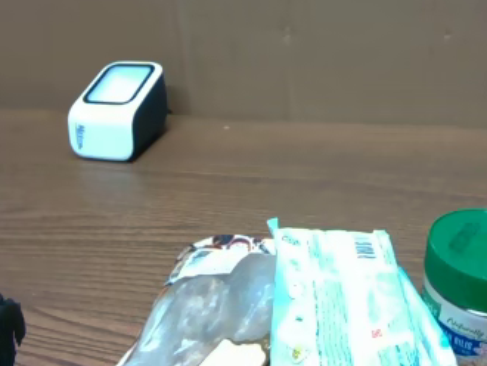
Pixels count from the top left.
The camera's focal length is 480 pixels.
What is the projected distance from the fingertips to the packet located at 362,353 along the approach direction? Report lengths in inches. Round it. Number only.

4

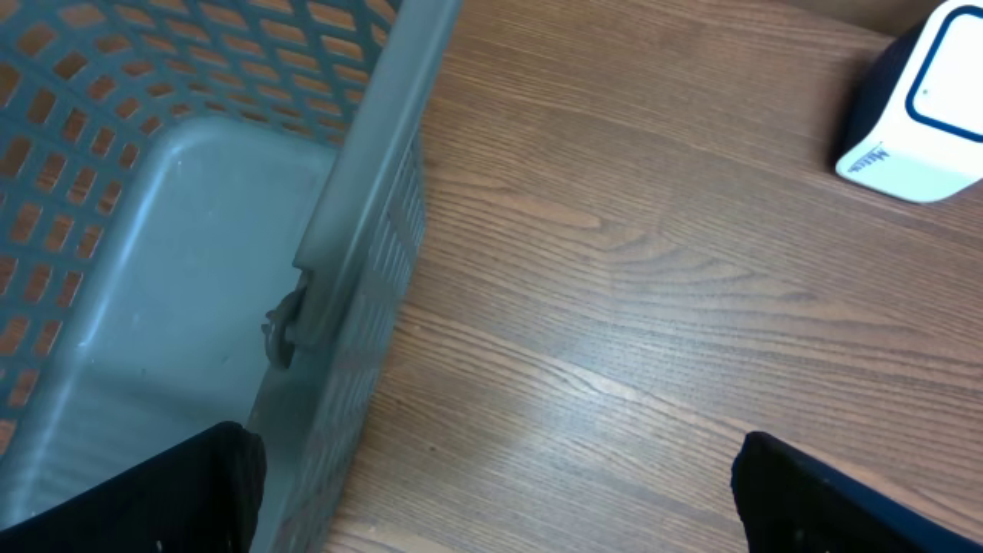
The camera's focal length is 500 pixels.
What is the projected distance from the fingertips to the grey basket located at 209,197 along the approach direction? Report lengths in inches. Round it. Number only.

12

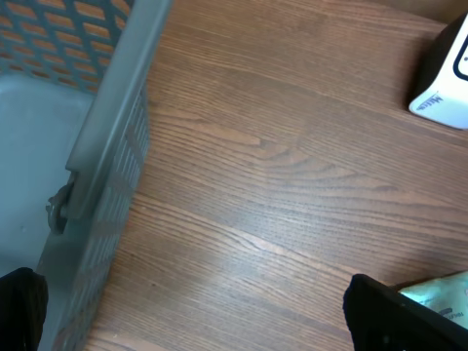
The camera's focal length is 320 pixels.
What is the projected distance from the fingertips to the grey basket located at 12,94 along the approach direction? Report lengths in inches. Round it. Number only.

13

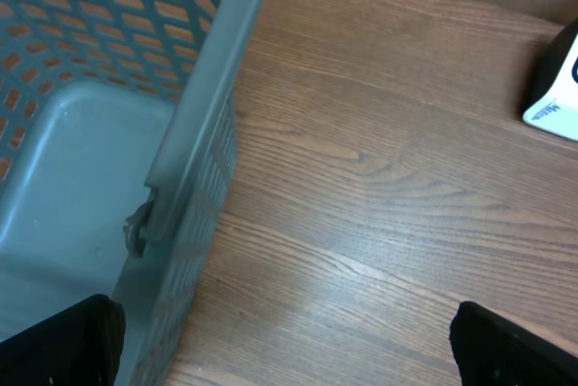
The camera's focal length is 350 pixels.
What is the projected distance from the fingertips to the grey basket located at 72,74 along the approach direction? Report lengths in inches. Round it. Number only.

13

